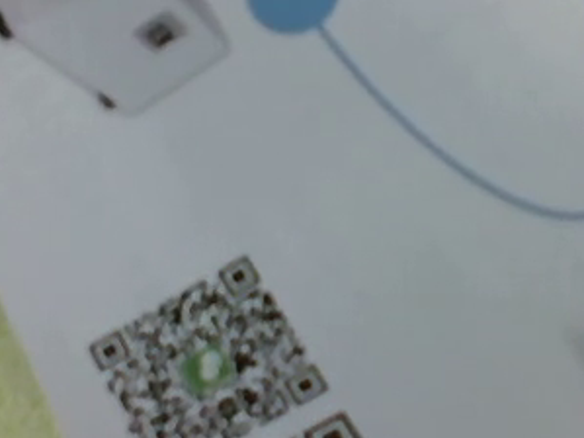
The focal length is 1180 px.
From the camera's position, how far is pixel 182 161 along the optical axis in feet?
0.429

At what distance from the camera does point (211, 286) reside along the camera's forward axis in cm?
12.6

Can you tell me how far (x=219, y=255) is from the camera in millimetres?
127

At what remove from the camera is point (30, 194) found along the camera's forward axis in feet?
0.439

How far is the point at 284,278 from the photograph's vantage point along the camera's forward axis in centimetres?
12.5
